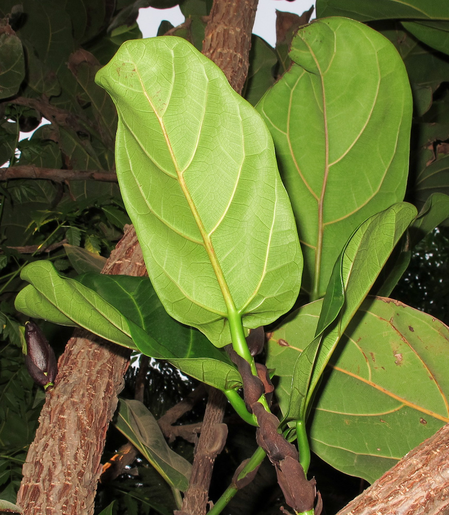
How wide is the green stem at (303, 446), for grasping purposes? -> 0.008 m
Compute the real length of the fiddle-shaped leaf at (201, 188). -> 0.225 m
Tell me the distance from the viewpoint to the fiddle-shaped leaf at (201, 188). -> 0.489 m
